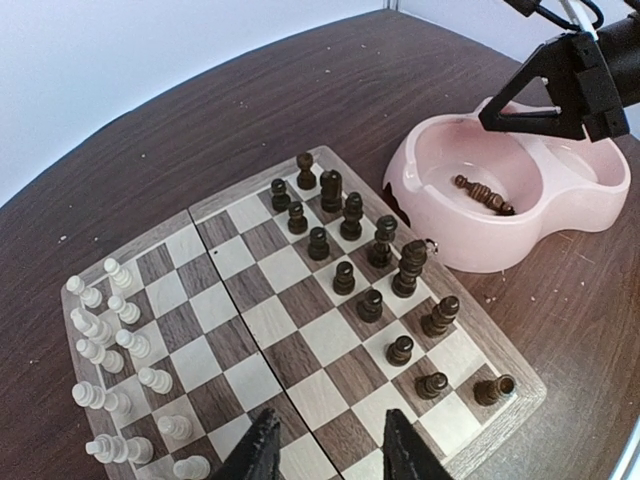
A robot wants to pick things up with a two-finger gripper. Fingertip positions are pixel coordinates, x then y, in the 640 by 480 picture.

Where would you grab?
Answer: [[161, 400], [162, 364]]

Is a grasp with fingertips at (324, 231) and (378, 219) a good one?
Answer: Yes

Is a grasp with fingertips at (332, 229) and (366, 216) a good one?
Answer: Yes

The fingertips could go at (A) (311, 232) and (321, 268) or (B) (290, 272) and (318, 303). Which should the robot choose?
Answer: A

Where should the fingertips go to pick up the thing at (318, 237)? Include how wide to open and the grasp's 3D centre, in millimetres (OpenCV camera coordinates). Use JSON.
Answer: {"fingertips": [[307, 235], [331, 265]], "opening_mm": 32, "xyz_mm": [-8, 0, 243]}

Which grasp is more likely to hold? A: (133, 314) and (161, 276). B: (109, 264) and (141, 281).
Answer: B

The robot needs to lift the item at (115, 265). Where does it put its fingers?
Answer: [[122, 289], [123, 264]]

